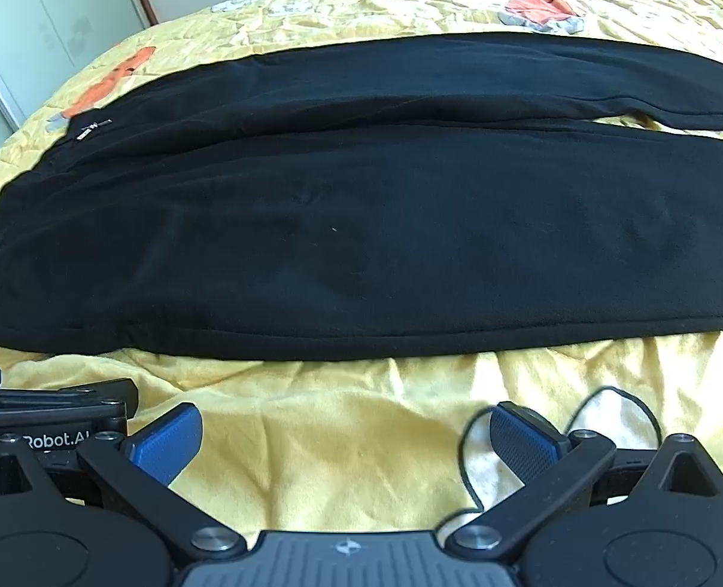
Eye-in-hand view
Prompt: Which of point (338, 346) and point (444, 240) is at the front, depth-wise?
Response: Point (338, 346)

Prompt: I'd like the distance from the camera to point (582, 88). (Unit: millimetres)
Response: Around 281 mm

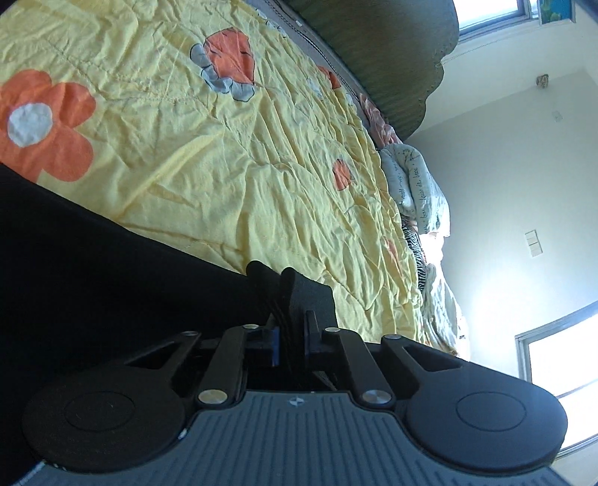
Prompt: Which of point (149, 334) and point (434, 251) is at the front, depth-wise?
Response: Point (149, 334)

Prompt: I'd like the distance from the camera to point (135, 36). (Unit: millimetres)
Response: Around 169 mm

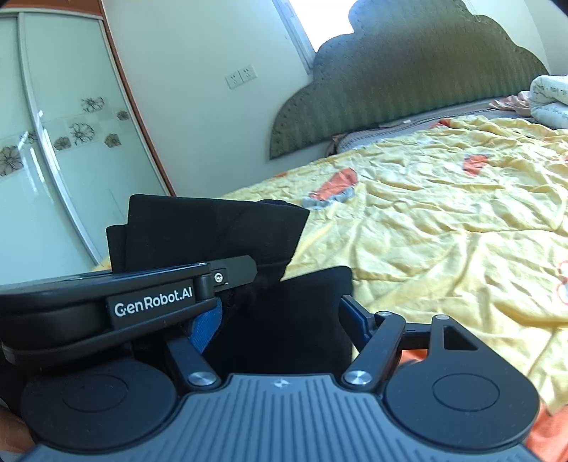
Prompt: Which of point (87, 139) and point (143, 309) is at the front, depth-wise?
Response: Point (143, 309)

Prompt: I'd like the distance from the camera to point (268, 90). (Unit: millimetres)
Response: Around 1340 mm

